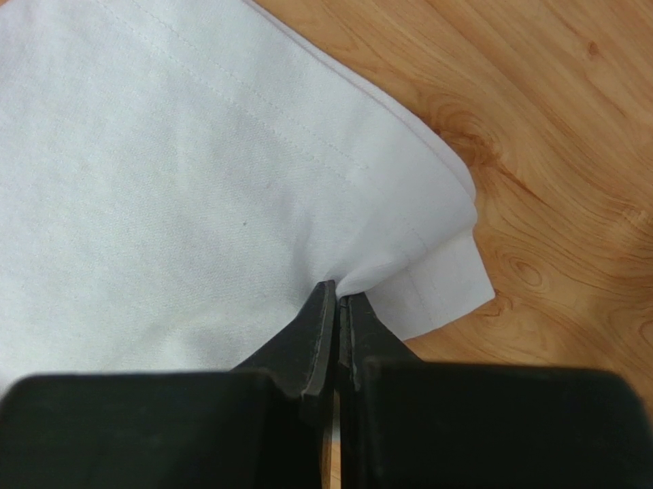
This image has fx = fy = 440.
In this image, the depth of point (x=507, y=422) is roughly 3.1 centimetres.
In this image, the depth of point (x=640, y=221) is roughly 16.1 centimetres.
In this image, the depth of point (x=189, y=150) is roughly 13.9 centimetres.
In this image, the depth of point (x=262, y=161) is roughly 14.2 centimetres.
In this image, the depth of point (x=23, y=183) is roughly 13.7 centimetres.
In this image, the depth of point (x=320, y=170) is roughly 14.4 centimetres.
